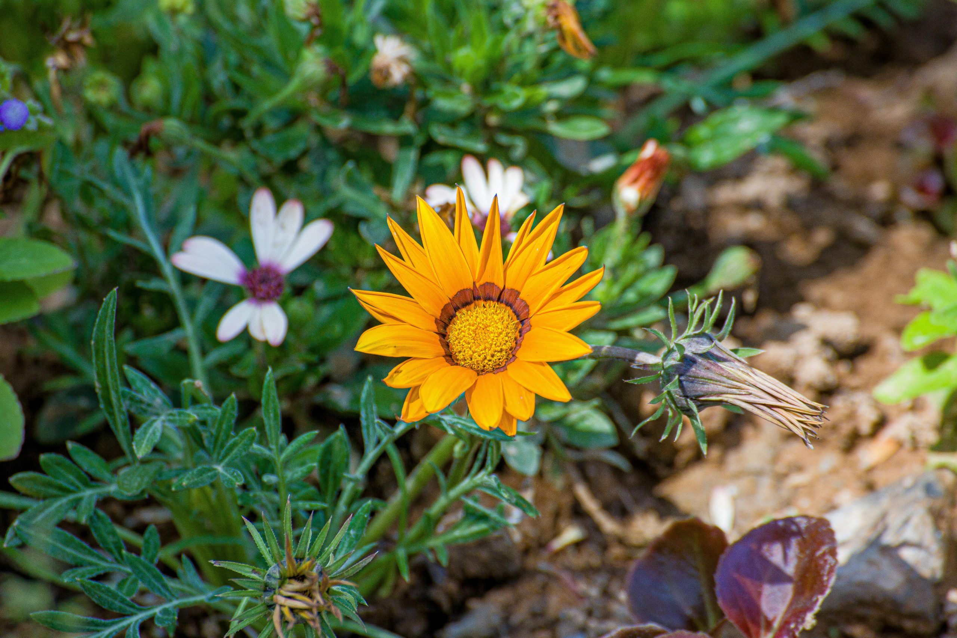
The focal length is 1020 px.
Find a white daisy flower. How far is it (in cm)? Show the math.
Pixel: (268, 273)
Edges: (216, 338), (301, 202)
Size in pixels = √((301 - 216)² + (338 - 202)²) = 160 px
Real size ≈ 5.3 cm
Distance from the camera = focal length · real size / size in pixels = 1020 · 5.3 / 160 = 33.8 cm
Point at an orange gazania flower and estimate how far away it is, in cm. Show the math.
Pixel: (479, 317)
Edges: (357, 344), (600, 279)
Size in pixels = √((600 - 357)² + (344 - 279)²) = 252 px
Real size ≈ 6.8 cm
Distance from the camera = focal length · real size / size in pixels = 1020 · 6.8 / 252 = 27.5 cm
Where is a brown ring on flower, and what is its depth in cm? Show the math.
Pixel: (471, 303)
Edges: (438, 332), (527, 306)
Size in pixels = √((527 - 438)² + (332 - 306)²) = 93 px
Real size ≈ 2.6 cm
Distance from the camera = focal length · real size / size in pixels = 1020 · 2.6 / 93 = 28.5 cm
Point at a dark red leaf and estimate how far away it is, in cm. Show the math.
Pixel: (679, 578)
Edges: (658, 623), (702, 522)
Size in pixels = √((702 - 658)² + (623 - 522)²) = 110 px
Real size ≈ 3.7 cm
Distance from the camera = focal length · real size / size in pixels = 1020 · 3.7 / 110 = 34.3 cm
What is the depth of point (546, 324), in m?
0.27
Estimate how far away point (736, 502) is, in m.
0.41
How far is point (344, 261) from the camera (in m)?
0.41
